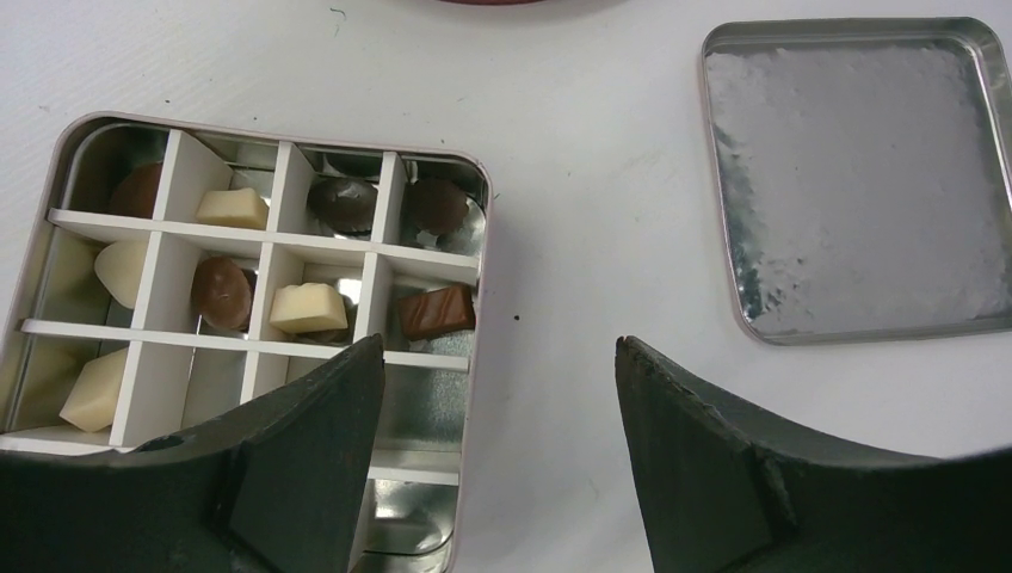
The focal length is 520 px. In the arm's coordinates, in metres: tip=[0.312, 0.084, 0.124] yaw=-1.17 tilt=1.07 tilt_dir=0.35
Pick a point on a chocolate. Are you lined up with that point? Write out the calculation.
Chocolate: pixel (437, 313)
Where the gripper would land, going straight down: (479, 361)
Gap right in the picture ≈ -0.021 m
Gap up in the picture ≈ 0.020 m
Picture right, in the arm's axes = (cos(yaw), sin(yaw)) = (cos(-1.17), sin(-1.17)) = (0.390, -0.921)
Picture up, in the arm's axes = (-sin(yaw), cos(yaw)) = (0.921, 0.390)
Move = gap right · picture right + gap up · picture up = -0.021 · (0.390, -0.921) + 0.020 · (0.921, 0.390) = (0.010, 0.027) m
Goal = tip + move = (0.312, 0.084) + (0.010, 0.027) = (0.322, 0.111) m
Length of the move = √(0.010² + 0.027²) = 0.029 m
Lined up (within 0.02 m)? 0.029 ≥ 0.02, so no
